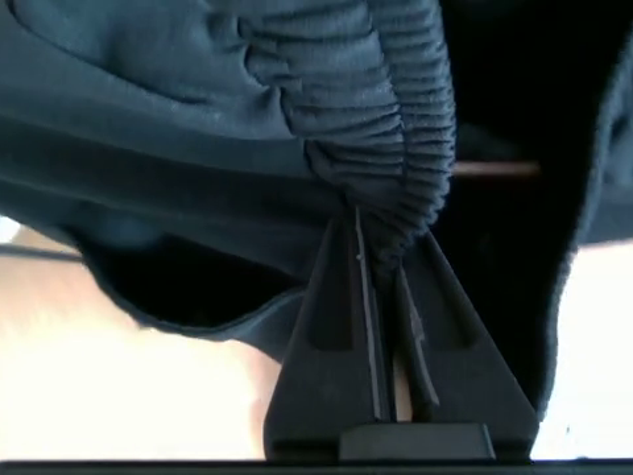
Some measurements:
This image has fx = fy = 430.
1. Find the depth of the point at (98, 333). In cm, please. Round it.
It's 128 centimeters away.
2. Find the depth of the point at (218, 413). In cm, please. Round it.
It's 119 centimeters away.
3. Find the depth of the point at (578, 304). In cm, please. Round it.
It's 119 centimeters away.
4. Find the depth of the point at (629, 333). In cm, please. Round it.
It's 117 centimeters away.
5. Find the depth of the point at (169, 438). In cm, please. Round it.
It's 119 centimeters away.
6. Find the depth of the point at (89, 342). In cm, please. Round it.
It's 128 centimeters away.
